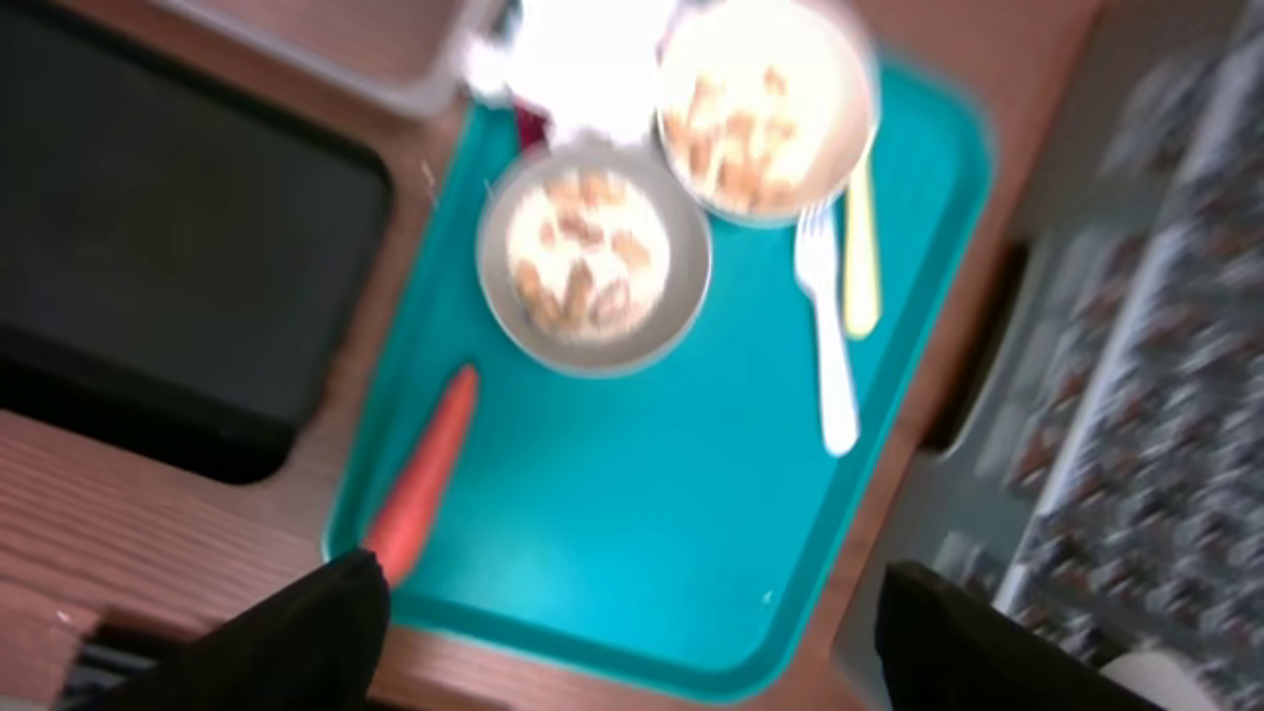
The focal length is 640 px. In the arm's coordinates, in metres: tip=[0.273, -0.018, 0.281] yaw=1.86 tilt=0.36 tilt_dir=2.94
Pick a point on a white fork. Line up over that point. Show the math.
White fork: at (818, 226)
Where the gripper would land: (547, 357)
Gap right in the picture: about 0.165 m
Gap up in the picture: about 0.074 m
Picture right, in the arm's axes = (cos(yaw), sin(yaw)) = (cos(1.86), sin(1.86)) = (-0.285, 0.958)
Picture up, in the arm's axes = (-sin(yaw), cos(yaw)) = (-0.958, -0.285)
Move = gap right * picture right + gap up * picture up = 0.165 * (-0.285, 0.958) + 0.074 * (-0.958, -0.285) = (-0.118, 0.137) m
Goal = tip + move = (0.273, -0.018) + (-0.118, 0.137) = (0.155, 0.119) m
Distance to move = sqrt((-0.118)^2 + 0.137^2) = 0.181 m
Lined up before moving (within 0.02 m)? 0.181 >= 0.02, so no
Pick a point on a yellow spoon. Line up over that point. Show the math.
Yellow spoon: at (862, 289)
Where the gripper would land: (547, 357)
Gap right in the picture: about 0.194 m
Gap up in the picture: about 0.036 m
Picture right, in the arm's axes = (cos(yaw), sin(yaw)) = (cos(1.86), sin(1.86)) = (-0.285, 0.958)
Picture up, in the arm's axes = (-sin(yaw), cos(yaw)) = (-0.958, -0.285)
Move = gap right * picture right + gap up * picture up = 0.194 * (-0.285, 0.958) + 0.036 * (-0.958, -0.285) = (-0.090, 0.176) m
Goal = tip + move = (0.273, -0.018) + (-0.090, 0.176) = (0.183, 0.158) m
Distance to move = sqrt((-0.090)^2 + 0.176^2) = 0.198 m
Lined up before moving (within 0.02 m)? 0.198 >= 0.02, so no
